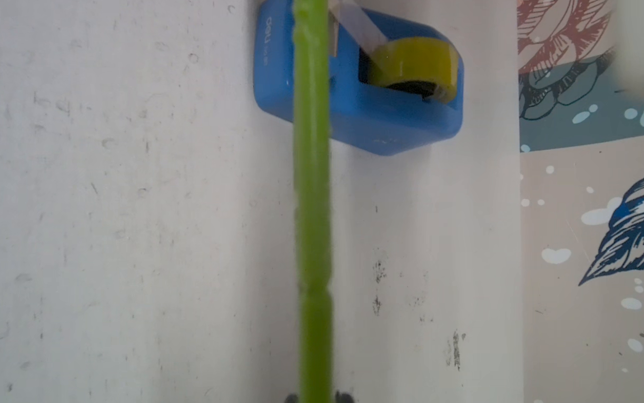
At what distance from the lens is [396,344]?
0.245 metres

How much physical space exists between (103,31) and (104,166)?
47 mm

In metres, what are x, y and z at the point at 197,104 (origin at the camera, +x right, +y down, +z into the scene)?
(-0.055, -0.039, 0.155)

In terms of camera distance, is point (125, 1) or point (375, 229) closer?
point (125, 1)

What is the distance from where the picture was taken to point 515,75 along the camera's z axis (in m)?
0.390

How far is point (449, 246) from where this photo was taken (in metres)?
0.294

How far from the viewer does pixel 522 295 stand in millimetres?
393

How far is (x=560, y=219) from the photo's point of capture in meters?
0.404

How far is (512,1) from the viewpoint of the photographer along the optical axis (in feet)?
1.272

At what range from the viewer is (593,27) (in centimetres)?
38.5

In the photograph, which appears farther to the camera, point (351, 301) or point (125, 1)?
point (351, 301)

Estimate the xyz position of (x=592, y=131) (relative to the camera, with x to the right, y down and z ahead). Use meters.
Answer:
(0.290, -0.070, 0.386)

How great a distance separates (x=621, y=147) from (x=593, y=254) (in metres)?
0.106

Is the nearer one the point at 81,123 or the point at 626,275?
the point at 81,123

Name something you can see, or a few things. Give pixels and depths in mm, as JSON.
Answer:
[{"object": "tape", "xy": [415, 62], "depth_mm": 170}, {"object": "blue dispenser", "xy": [362, 117], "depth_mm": 178}]

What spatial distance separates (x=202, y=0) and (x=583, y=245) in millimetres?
429

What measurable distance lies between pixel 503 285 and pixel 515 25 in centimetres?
26.2

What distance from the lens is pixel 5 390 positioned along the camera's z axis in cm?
11.1
